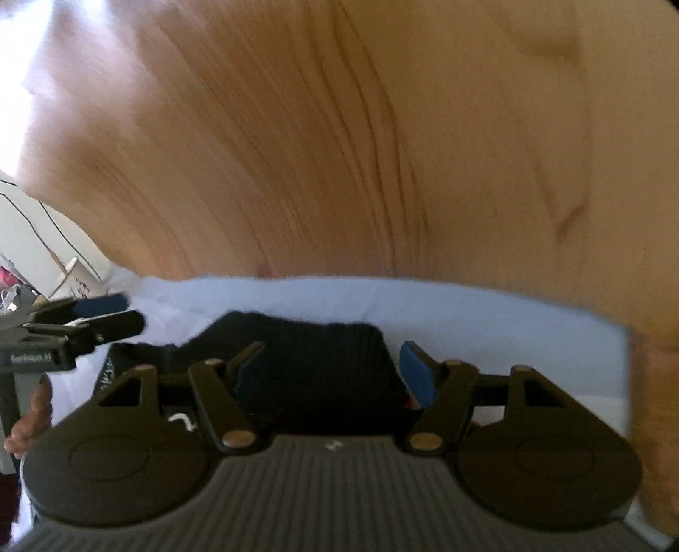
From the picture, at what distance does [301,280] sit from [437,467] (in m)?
0.192

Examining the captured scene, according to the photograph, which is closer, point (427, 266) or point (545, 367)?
point (545, 367)

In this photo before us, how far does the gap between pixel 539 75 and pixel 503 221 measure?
0.226ft

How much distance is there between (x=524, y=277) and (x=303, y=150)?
0.127 m

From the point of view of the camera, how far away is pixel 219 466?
1.96 inches

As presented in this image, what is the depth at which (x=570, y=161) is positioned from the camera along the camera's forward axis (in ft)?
0.276

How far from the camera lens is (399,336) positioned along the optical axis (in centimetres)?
17.1

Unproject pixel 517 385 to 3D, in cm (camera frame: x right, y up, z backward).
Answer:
(5.0, -2.9, -7.5)

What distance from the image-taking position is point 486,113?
89mm

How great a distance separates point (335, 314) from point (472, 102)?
0.148m

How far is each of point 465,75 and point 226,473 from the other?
125mm

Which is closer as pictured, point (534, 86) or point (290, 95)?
point (534, 86)

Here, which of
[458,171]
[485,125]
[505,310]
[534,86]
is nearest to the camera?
[534,86]

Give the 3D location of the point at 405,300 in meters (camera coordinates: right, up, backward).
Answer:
(0.038, -0.010, -0.182)

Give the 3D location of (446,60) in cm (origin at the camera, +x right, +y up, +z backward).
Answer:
(3.4, 7.2, -7.9)

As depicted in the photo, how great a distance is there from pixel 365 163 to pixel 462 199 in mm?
46

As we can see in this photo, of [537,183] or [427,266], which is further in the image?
[427,266]

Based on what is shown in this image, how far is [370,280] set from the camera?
20.3cm

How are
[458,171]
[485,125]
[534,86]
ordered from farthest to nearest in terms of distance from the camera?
[458,171]
[485,125]
[534,86]

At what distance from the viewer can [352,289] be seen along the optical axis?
8.09 inches

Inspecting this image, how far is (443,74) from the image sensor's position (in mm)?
84

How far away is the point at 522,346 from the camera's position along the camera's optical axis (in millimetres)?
135

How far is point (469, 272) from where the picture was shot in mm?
160
